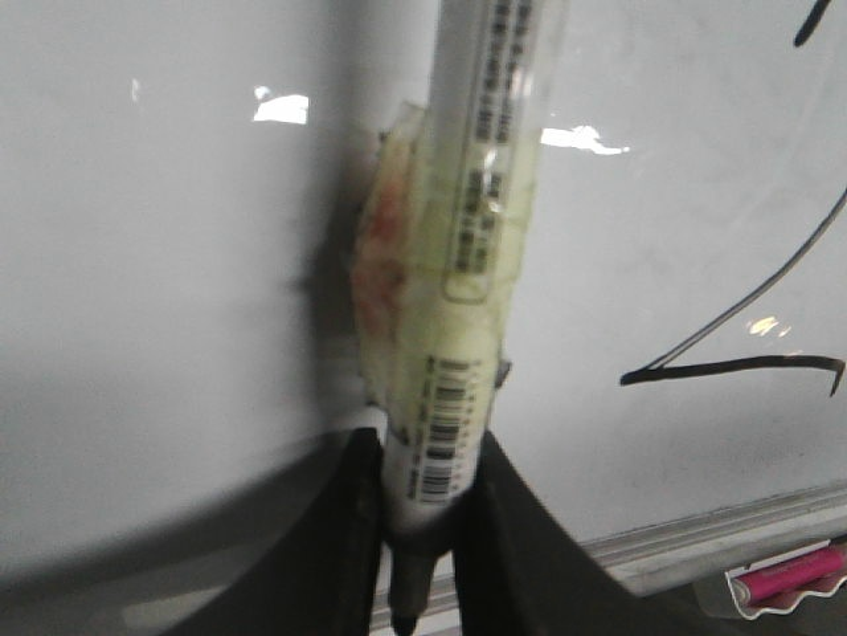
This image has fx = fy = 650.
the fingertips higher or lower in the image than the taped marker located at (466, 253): lower
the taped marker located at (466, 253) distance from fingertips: 0.058 meters
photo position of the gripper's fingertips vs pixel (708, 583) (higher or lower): higher
